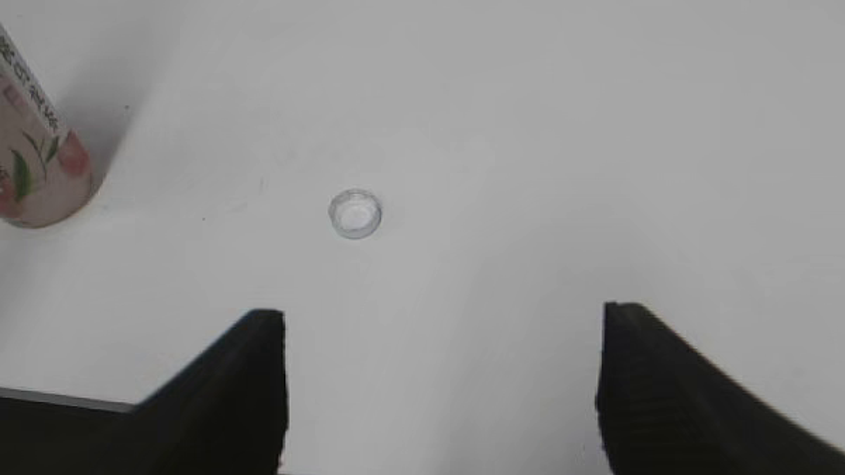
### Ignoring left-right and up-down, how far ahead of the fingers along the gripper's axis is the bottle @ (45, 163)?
0.281 m

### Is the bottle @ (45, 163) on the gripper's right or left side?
left

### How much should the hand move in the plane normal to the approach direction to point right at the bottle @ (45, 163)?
0.224 m to the left and 0.065 m down

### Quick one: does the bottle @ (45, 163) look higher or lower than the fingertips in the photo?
higher

